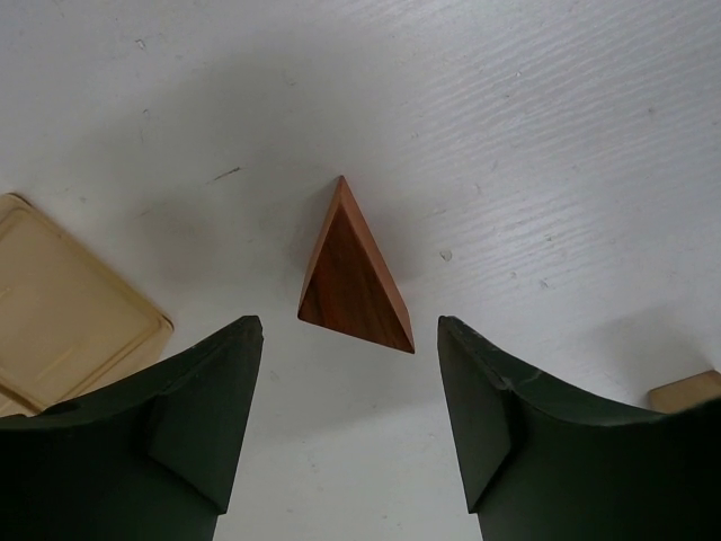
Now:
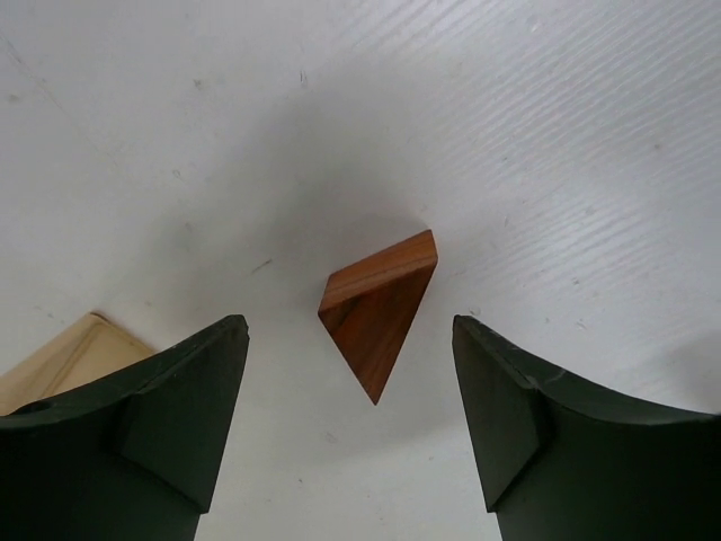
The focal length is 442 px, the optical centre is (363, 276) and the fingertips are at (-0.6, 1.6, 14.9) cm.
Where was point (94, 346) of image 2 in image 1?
[13, 234]
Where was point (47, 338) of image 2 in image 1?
out of view
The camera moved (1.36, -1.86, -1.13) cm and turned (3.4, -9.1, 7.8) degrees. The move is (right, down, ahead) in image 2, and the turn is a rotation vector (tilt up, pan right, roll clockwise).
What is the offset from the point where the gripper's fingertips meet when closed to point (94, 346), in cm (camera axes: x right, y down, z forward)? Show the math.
Same point in image 1: (13, 234)
Lens distortion: small
Without the rotation = (13, 234) rotated by (-3.4, 9.1, -7.8) degrees = (115, 302)
Disparity in y = 302 - 346 = -44 px
Pixels from centre = 302 - 276 = 26 px
Depth = (focal length · move down - pixels from centre · move ahead) / disparity = (442 · (-1.86) - 26 · (-1.13)) / (-44) = (-822.12 - (-29.38)) / (-44) = -792.74 / (-44) = 18.0 cm
Right of the camera ≈ -11.1 cm
Down from the camera ≈ 2.9 cm
From the fingertips = (right, down, depth) - fingertips = (-11.1, 2.9, 18.0) - (-0.6, 1.6, 14.9) = (-10.5, 1.3, 3.1) cm
Is that point where the fingertips would close? no
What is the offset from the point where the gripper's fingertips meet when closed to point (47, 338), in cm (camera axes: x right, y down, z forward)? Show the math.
Same point in image 1: out of view, so can't triangulate
Depth ≈ 19.0 cm
Right of the camera ≈ -13.8 cm
Down from the camera ≈ 2.7 cm
From the fingertips = (right, down, depth) - fingertips = (-13.8, 2.7, 19.0) - (-0.6, 1.6, 14.9) = (-13.2, 1.1, 4.1) cm
Is that point where the fingertips would close? no
